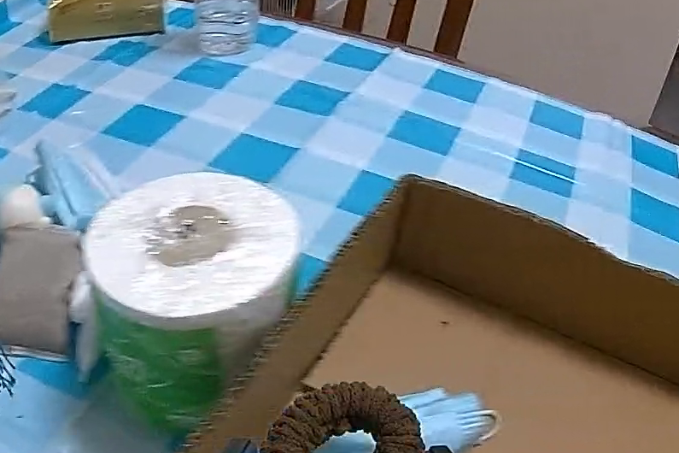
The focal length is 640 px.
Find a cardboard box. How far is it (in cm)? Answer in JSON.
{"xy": [627, 381], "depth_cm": 35.6}
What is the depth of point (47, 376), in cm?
33.2
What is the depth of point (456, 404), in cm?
28.8
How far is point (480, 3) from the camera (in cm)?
191.5
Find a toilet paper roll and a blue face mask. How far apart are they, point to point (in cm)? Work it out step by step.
Toilet paper roll: pixel (190, 261), depth ≈ 26.6 cm
Blue face mask: pixel (451, 420), depth ≈ 28.1 cm
Gap across the image ≈ 13.3 cm
Depth gap = 28.1 - 26.6 = 1.5 cm
Straight-line distance = √(gap across the image² + depth gap²) = √(13.3² + 1.5²) = 13.4 cm
